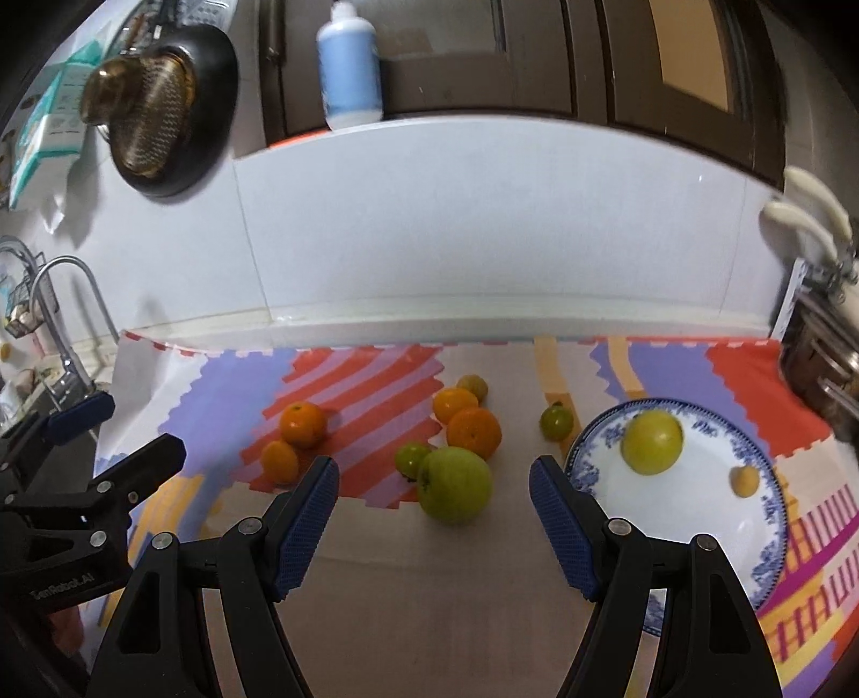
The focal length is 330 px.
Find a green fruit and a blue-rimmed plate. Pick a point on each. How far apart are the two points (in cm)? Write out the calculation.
Green fruit: at (455, 481), depth ~ 18.5 cm
Blue-rimmed plate: at (681, 502), depth ~ 18.4 cm
Offset across the image ~ 17.8 cm
Depth offset = 18.5 - 18.4 = 0.1 cm
Straight-line distance = sqrt(offset across the image**2 + depth offset**2) = sqrt(17.8**2 + 0.1**2) = 17.8 cm
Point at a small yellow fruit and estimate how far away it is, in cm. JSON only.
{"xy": [472, 384], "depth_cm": 28.7}
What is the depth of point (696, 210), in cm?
24.7
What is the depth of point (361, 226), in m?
0.302
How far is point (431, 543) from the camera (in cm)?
19.4
